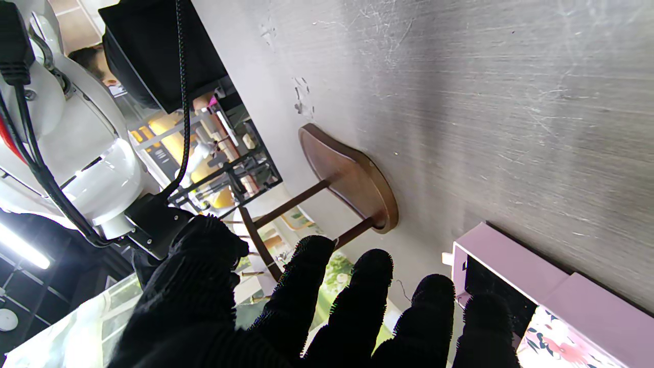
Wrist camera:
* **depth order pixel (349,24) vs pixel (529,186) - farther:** Pixel (349,24).
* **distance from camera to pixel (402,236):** 36.8 cm.
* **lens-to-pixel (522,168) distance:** 16.1 cm.
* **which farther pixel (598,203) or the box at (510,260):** The box at (510,260).
